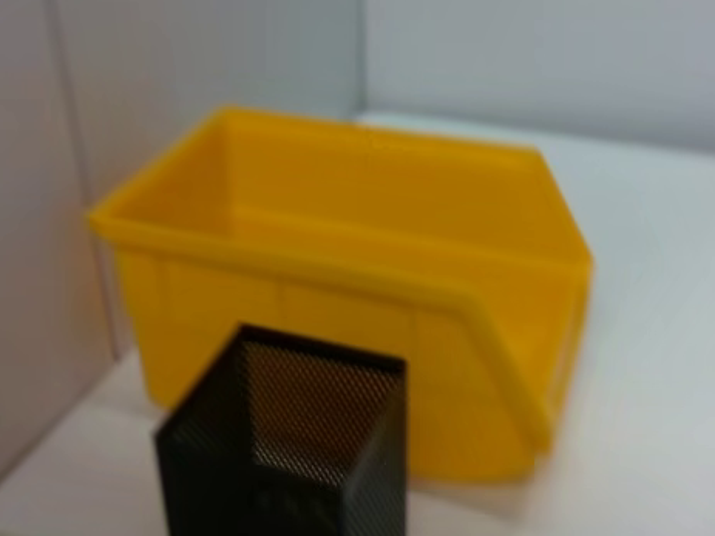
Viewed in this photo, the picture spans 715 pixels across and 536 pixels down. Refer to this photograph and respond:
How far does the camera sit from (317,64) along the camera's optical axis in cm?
74.6

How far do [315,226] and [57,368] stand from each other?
164 mm

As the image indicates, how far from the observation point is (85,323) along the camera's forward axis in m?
0.504

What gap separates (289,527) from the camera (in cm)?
31.9

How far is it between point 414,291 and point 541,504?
5.26 inches

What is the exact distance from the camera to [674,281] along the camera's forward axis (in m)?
0.609

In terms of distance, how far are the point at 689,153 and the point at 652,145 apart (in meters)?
0.054

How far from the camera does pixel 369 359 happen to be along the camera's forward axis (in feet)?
1.183

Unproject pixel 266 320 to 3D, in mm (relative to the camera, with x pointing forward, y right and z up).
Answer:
(433, -42, -24)

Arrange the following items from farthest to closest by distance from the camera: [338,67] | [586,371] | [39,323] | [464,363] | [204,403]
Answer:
[338,67] > [586,371] > [39,323] > [464,363] > [204,403]

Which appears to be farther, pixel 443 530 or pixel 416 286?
pixel 443 530

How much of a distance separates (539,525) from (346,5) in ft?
1.624

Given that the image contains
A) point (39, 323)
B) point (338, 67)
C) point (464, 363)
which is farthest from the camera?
point (338, 67)

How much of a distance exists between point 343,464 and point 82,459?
15.1cm

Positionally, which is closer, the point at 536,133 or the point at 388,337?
the point at 388,337

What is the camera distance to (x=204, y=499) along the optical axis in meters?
0.326

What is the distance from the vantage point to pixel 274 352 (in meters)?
0.378

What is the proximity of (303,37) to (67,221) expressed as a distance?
0.304m

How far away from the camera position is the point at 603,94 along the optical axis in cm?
80.3

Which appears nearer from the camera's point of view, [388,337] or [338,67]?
[388,337]

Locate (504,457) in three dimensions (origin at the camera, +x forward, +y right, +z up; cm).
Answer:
(43.2, 6.6, -8.6)

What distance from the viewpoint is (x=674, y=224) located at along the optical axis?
67.0cm

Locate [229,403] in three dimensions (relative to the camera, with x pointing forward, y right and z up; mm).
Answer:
(376, -51, -54)
